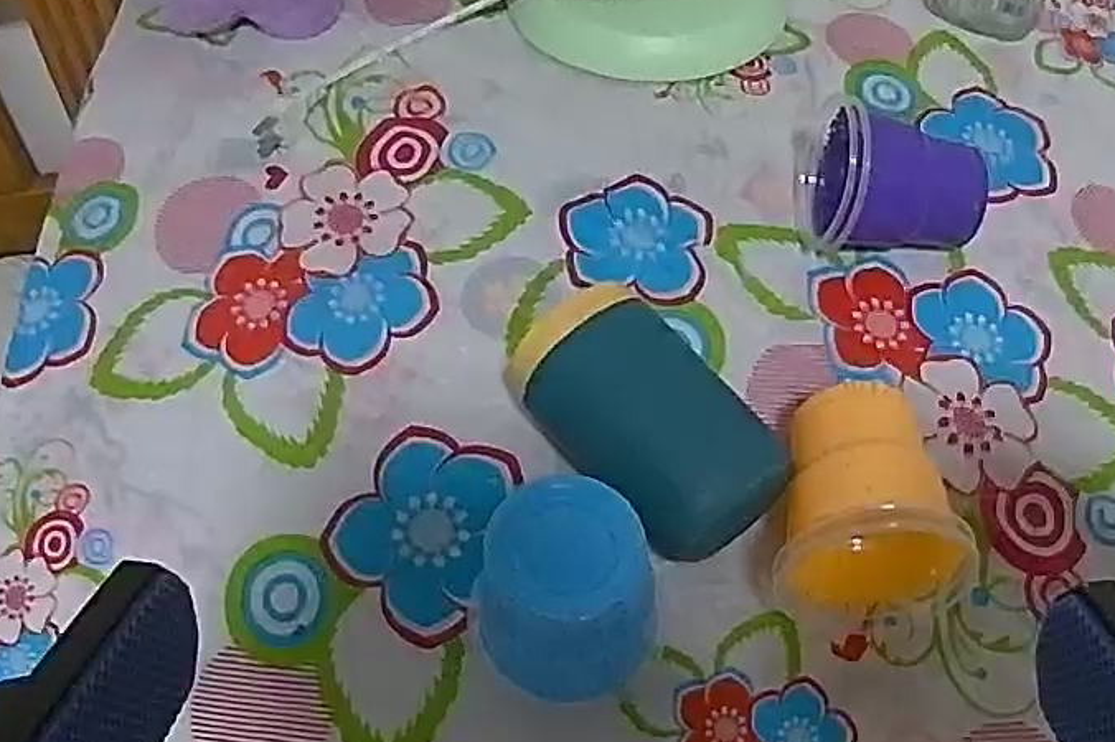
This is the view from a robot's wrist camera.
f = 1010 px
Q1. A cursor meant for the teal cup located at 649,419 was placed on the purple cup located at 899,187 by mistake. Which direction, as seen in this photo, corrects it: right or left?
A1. left

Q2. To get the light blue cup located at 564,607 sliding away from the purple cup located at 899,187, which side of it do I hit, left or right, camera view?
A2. right

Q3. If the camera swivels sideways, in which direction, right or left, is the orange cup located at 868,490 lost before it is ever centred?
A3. left

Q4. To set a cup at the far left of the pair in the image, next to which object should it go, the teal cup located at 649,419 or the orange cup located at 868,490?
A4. the teal cup

